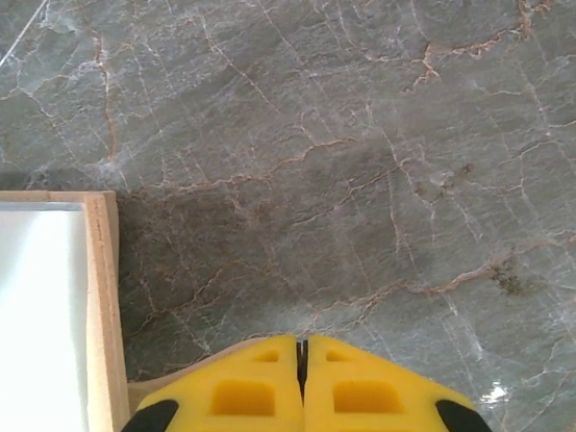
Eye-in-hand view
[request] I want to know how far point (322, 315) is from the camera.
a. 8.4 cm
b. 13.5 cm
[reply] b. 13.5 cm
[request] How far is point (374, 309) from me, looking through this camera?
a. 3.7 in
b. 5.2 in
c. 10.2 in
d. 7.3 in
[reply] b. 5.2 in
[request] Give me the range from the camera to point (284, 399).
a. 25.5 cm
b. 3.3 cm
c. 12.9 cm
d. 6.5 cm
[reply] d. 6.5 cm
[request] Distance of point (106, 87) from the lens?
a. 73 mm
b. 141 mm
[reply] b. 141 mm
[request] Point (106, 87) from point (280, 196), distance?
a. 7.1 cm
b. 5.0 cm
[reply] a. 7.1 cm
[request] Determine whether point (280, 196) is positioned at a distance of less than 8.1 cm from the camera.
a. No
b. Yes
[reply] a. No
